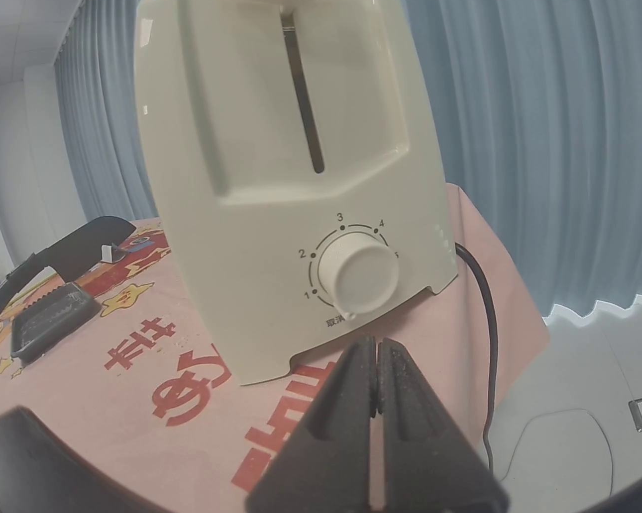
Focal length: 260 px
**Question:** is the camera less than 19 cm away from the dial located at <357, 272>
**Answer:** yes

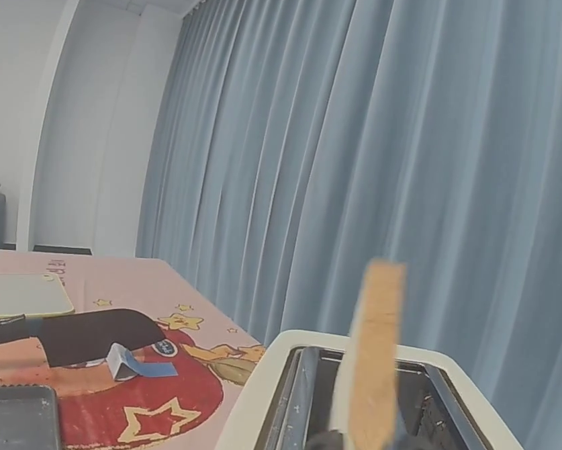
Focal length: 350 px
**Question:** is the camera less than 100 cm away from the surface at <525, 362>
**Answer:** yes

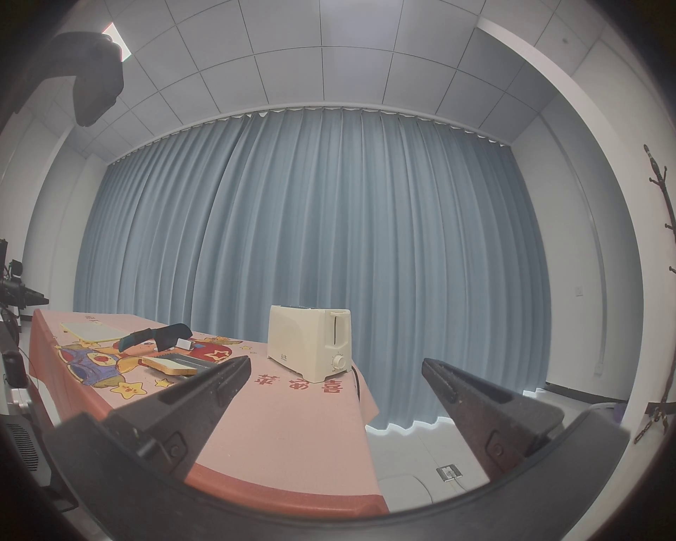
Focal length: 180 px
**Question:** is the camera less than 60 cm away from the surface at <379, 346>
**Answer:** no

